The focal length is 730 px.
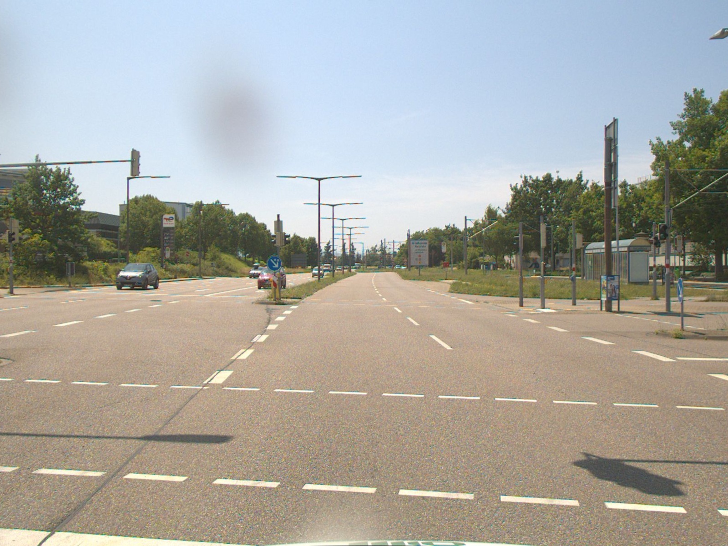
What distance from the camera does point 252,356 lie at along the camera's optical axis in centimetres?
1278

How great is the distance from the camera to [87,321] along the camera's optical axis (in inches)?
785

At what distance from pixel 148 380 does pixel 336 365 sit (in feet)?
9.78

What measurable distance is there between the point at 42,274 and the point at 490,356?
4921cm

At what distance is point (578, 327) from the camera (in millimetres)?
19696

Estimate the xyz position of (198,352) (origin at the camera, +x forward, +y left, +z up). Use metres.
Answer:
(13.30, 2.99, -1.36)

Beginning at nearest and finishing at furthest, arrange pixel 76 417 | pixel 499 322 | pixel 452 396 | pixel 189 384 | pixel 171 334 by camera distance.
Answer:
pixel 76 417 < pixel 452 396 < pixel 189 384 < pixel 171 334 < pixel 499 322

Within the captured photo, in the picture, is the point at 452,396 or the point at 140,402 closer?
the point at 140,402

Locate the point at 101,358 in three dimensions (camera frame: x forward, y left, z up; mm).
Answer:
(12298, 4388, -1358)

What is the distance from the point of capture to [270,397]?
28.8 ft

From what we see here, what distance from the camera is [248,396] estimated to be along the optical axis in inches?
345

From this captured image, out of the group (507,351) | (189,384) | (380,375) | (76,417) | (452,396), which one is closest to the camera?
(76,417)

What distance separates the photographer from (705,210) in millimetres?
58924

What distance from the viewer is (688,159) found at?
193 ft

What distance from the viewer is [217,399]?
8.58 meters

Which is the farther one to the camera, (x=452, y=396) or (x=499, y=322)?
(x=499, y=322)

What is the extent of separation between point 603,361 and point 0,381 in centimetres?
928

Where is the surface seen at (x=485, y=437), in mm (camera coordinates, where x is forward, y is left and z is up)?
(6707, -1107, -1431)

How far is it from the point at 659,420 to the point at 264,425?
159 inches

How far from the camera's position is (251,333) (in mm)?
17290

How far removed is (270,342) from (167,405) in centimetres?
702

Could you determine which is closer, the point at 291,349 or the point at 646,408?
the point at 646,408

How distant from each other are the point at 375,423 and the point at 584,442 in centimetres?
203
